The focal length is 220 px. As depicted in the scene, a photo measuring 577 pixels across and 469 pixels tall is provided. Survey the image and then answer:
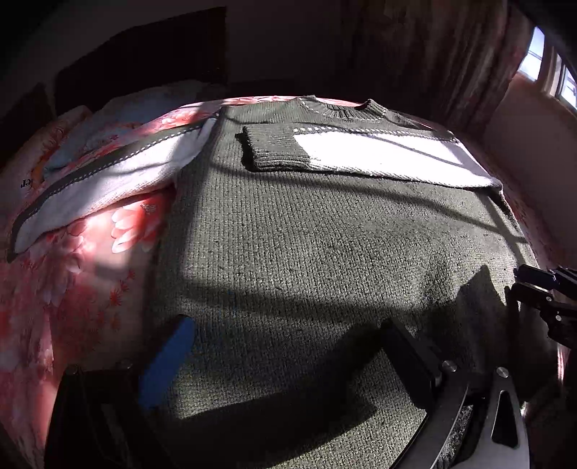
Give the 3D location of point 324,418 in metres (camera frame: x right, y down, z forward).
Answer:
(0.018, 0.082, 0.085)

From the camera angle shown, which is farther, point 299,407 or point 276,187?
point 276,187

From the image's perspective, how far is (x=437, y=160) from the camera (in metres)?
0.220

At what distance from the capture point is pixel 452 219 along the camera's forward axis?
0.549 ft

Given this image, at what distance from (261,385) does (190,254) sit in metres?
0.089

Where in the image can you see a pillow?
(90, 144)

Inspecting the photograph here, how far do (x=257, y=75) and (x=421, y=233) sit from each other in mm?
1612

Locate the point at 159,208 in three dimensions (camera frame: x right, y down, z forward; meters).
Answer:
(-0.114, -0.039, 0.173)

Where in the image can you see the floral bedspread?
[72,289]

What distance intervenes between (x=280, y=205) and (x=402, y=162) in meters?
0.150

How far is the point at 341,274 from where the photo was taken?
0.427 feet

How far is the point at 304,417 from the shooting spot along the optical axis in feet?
0.281

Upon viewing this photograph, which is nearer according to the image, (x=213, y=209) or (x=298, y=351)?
(x=298, y=351)

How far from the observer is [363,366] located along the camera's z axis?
101mm

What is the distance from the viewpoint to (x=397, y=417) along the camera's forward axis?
82 mm

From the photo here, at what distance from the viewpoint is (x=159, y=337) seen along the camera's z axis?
79 mm

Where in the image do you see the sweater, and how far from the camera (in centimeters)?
(325, 245), 14.1 centimeters

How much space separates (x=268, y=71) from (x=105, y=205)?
1.553 m

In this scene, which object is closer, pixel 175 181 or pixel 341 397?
pixel 341 397

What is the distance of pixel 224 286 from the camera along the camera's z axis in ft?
0.399
